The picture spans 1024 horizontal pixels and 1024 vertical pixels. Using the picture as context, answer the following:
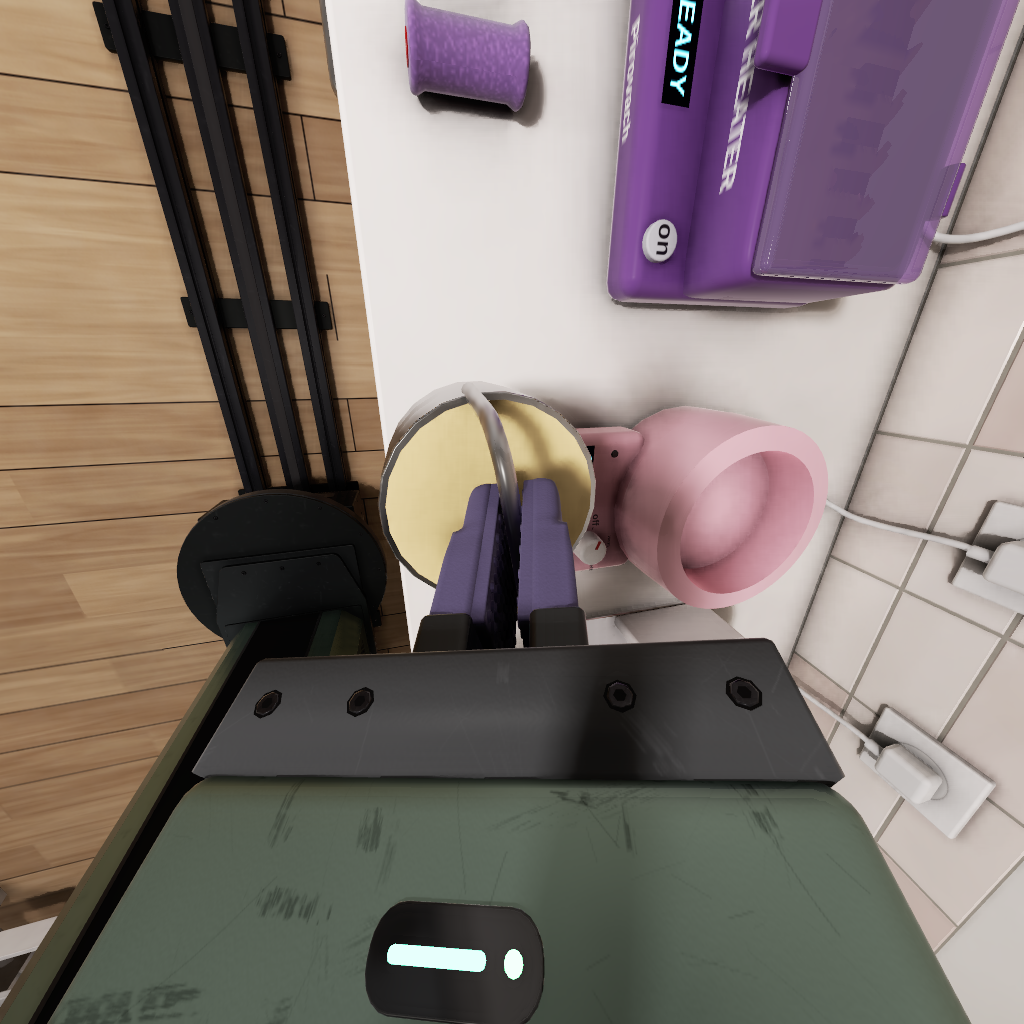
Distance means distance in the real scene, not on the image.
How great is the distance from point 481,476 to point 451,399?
0.031 m

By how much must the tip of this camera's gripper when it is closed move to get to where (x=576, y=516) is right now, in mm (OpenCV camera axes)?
(25, -2, 33)

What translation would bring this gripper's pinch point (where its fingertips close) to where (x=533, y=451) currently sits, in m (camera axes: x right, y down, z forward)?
(0.005, -0.028, 0.017)

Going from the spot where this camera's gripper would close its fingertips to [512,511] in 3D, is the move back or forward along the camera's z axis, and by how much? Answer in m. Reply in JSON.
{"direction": "back", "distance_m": 0.022}

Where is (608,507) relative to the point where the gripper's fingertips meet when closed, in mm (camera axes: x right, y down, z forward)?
(75, -8, 168)

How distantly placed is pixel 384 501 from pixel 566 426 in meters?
0.077

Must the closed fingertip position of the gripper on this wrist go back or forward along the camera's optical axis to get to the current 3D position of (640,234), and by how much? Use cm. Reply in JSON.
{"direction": "forward", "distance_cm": 10.0}

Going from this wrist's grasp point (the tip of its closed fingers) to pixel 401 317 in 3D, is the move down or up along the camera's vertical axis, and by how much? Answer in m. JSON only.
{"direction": "up", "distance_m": 0.135}

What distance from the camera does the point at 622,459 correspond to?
0.939 ft

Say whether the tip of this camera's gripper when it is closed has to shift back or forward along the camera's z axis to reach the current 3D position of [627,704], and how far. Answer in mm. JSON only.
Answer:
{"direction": "back", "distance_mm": 76}

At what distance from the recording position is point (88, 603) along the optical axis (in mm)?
1002

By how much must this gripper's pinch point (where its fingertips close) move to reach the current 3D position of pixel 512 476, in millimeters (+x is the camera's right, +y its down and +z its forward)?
(-3, -14, -26)

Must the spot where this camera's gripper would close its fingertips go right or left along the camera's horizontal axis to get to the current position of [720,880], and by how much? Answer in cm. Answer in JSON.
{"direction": "right", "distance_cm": 1.9}

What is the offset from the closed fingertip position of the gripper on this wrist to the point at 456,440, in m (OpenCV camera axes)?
(-0.024, -0.031, 0.008)

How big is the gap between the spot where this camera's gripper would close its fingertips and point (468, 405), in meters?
0.047

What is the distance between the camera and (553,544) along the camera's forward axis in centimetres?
9.3

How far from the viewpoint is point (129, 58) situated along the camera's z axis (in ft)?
2.146

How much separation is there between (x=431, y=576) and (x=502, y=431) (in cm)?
7.9

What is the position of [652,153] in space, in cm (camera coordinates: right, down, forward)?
(8.2, -21.0, 21.6)

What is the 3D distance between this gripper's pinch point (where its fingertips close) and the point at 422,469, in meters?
0.043
